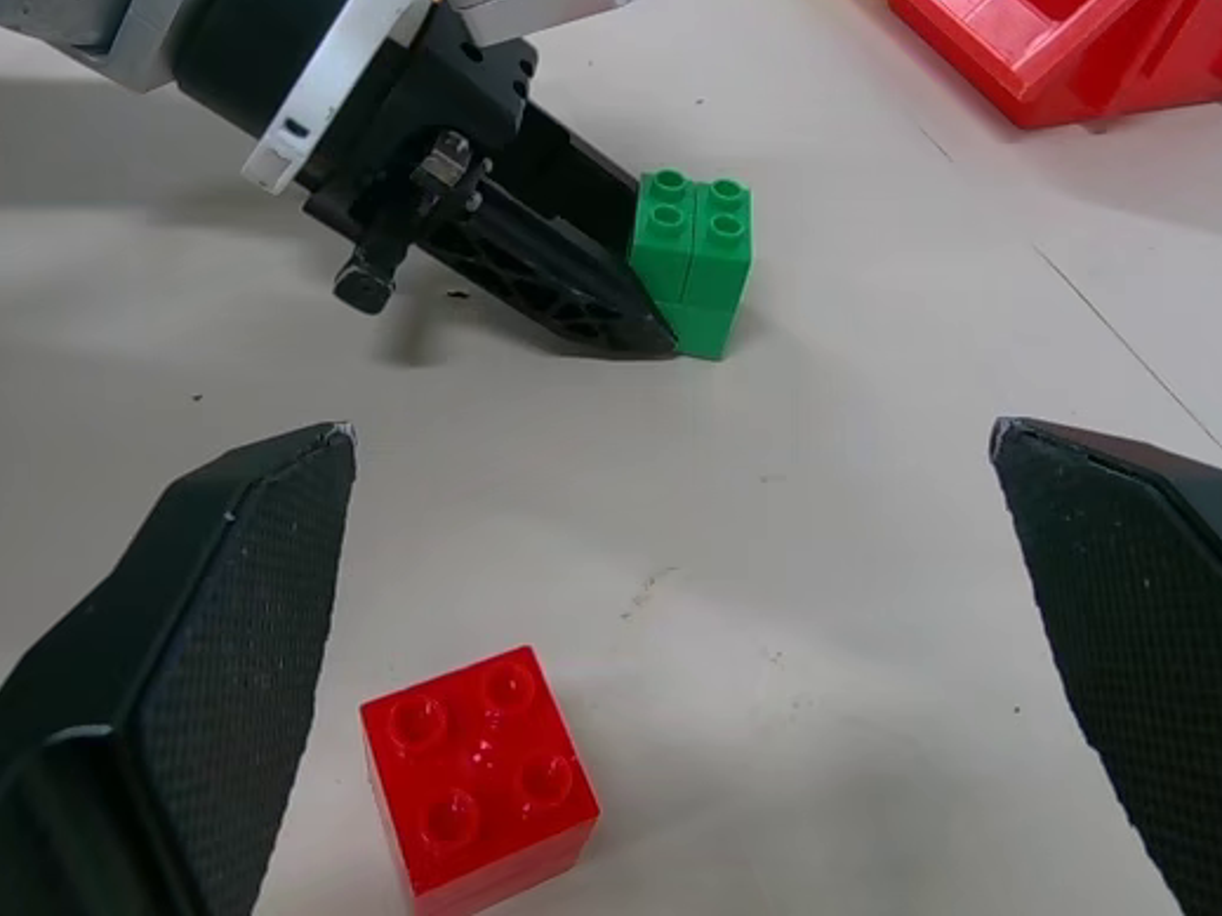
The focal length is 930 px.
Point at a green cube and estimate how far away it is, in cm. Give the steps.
Location: (705, 260)
Edges: (676, 350), (701, 183)
Span in the image = sqrt((701 - 676)^2 + (350 - 183)^2) = 169 px
Real span ≈ 4.4 cm
Distance from the camera = focal length * real span / span in the image = 930 * 4.4 / 169 = 24.2 cm
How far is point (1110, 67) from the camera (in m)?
0.364
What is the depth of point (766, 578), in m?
0.212
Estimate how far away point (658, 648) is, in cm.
19.6
